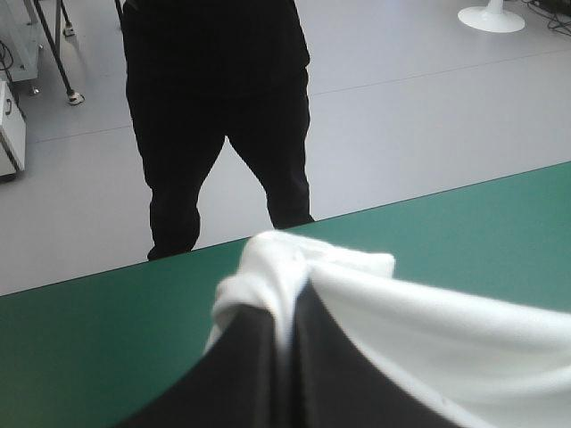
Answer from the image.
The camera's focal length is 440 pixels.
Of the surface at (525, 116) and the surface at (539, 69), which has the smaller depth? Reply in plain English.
I'd say the surface at (525, 116).

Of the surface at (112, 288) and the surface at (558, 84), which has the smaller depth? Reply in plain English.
I'd say the surface at (112, 288).

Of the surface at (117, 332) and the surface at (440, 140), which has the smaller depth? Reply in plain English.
I'd say the surface at (117, 332).

